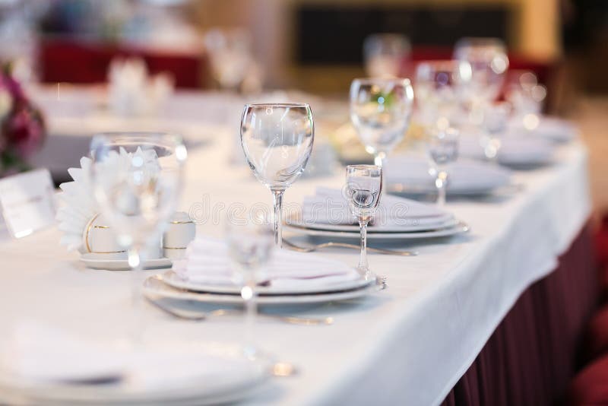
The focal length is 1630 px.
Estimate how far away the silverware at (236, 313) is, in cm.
165.4
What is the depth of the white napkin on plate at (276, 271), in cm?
169.1
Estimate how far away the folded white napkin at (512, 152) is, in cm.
282.3
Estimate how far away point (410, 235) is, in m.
1.996
